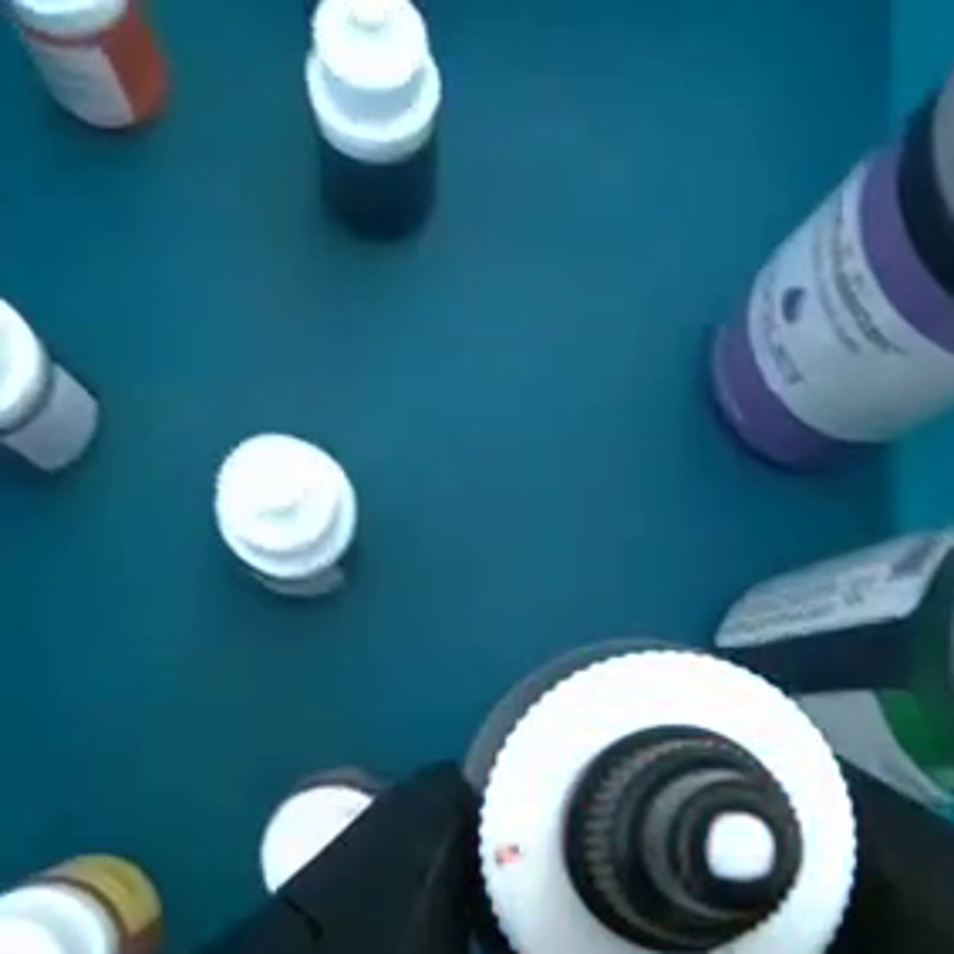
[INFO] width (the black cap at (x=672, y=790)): 1.6 centimeters
